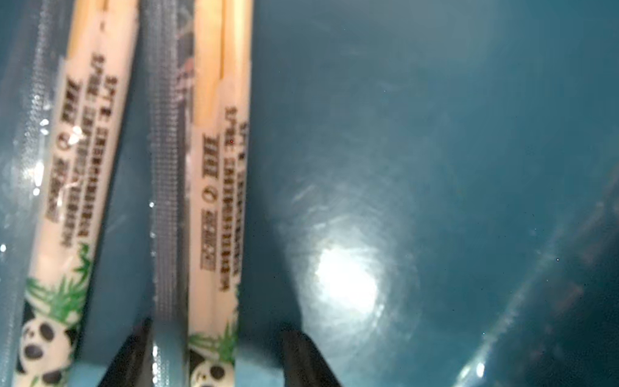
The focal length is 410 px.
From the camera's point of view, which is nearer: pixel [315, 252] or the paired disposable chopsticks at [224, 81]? the paired disposable chopsticks at [224, 81]
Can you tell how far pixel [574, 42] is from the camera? 8.7 cm
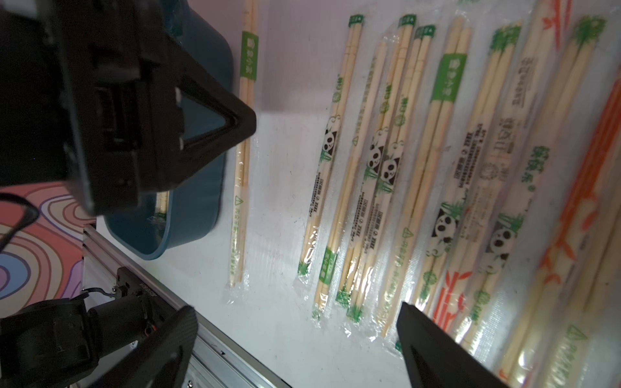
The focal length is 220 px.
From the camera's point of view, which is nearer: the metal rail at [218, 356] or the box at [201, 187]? the box
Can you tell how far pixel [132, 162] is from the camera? 7.8 cm
